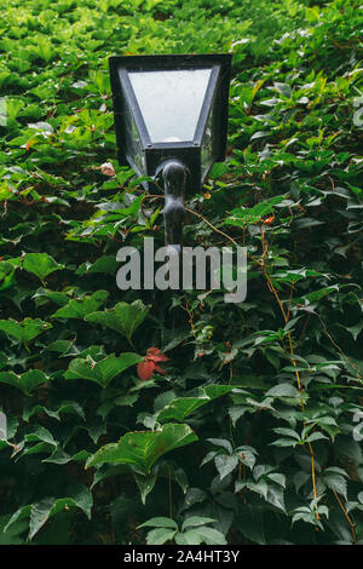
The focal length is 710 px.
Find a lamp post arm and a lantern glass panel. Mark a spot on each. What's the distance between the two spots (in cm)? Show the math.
Lamp post arm: at (173, 200), depth ≈ 139.9 cm
Lantern glass panel: at (171, 102), depth ≈ 148.9 cm
Offset in the image plane ≈ 21.6 cm
Depth offset = 148.9 − 139.9 = 9.0 cm
Straight-line distance = √(offset in the image plane² + depth offset²) = √(21.6² + 9.0²) = 23.4 cm
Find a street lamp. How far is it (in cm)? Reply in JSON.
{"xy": [172, 121], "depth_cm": 145.8}
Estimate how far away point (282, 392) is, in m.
1.366
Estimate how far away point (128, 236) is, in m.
1.681
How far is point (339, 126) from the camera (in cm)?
193.6
